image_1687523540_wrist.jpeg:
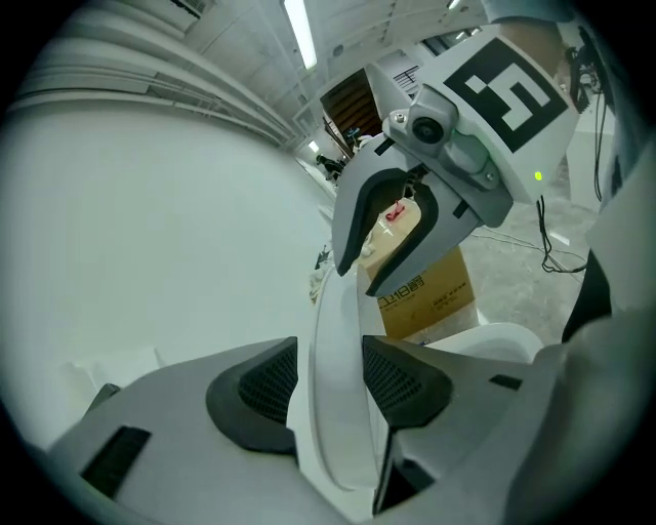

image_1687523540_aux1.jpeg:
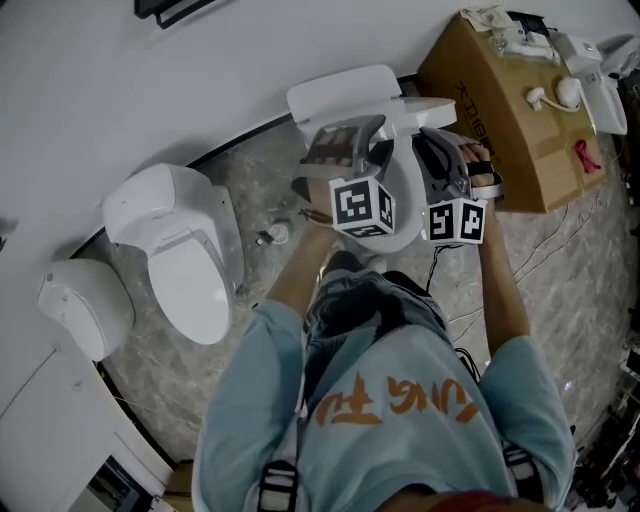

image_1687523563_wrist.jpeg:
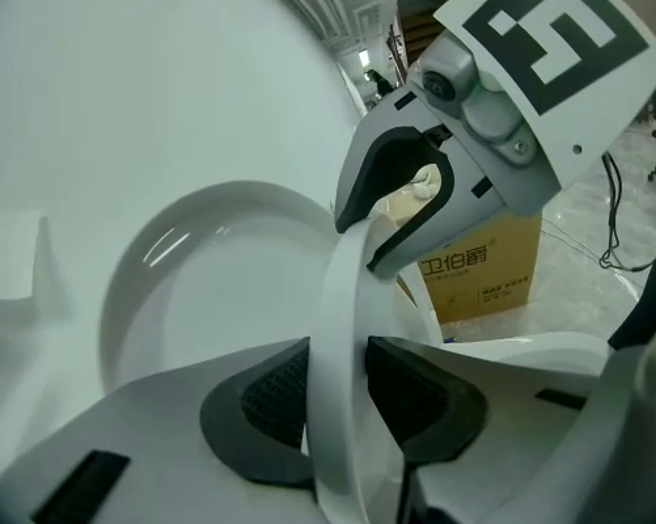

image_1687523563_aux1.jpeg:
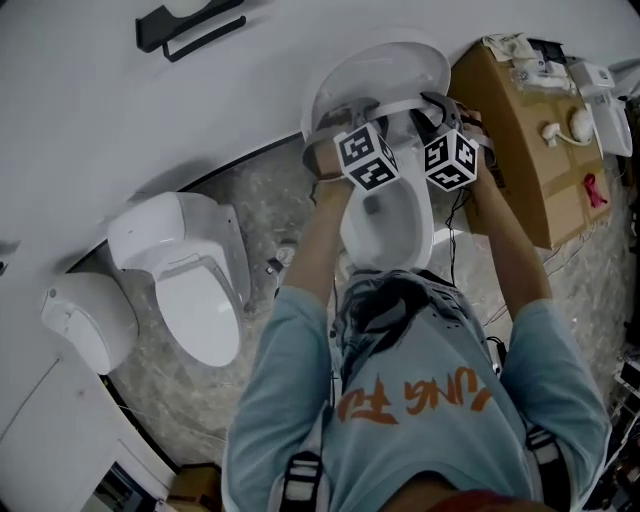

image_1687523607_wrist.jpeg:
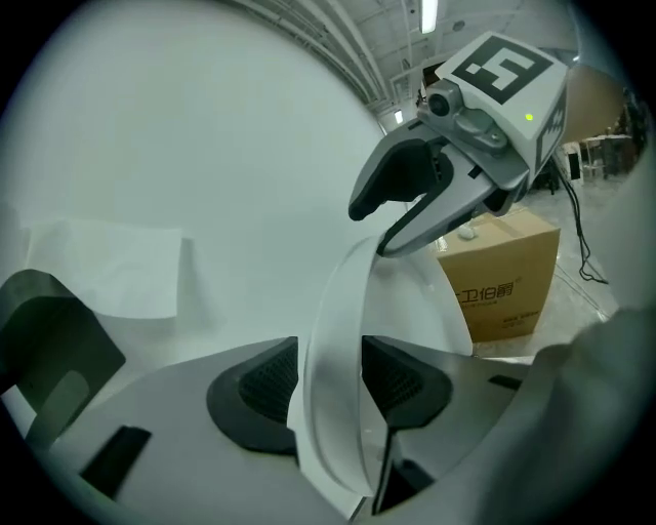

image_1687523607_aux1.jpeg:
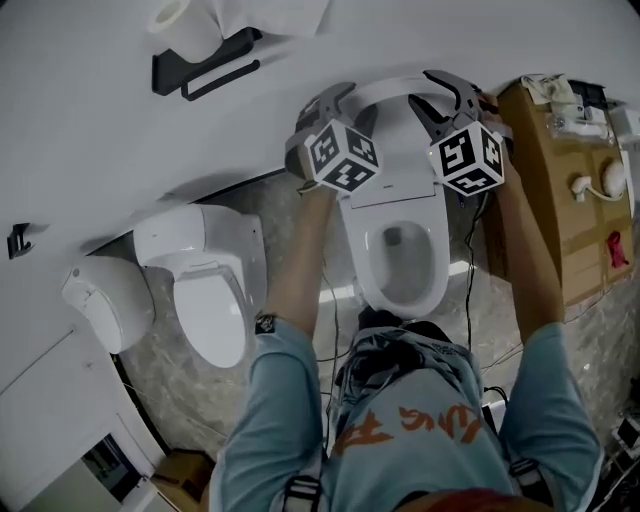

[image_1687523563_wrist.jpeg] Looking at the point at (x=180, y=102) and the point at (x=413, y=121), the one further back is the point at (x=180, y=102).
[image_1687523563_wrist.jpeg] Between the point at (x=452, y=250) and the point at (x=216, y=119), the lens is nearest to the point at (x=216, y=119).
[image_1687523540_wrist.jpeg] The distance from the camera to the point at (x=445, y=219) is 88 millimetres.
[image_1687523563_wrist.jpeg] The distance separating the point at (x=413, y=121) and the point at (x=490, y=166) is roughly 51 millimetres.
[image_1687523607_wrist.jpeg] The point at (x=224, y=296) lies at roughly 180 millimetres from the camera.
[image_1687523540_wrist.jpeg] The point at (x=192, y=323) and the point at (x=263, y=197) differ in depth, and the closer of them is the point at (x=192, y=323).
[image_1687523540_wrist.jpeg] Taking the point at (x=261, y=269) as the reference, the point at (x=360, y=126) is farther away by 2666 millimetres.
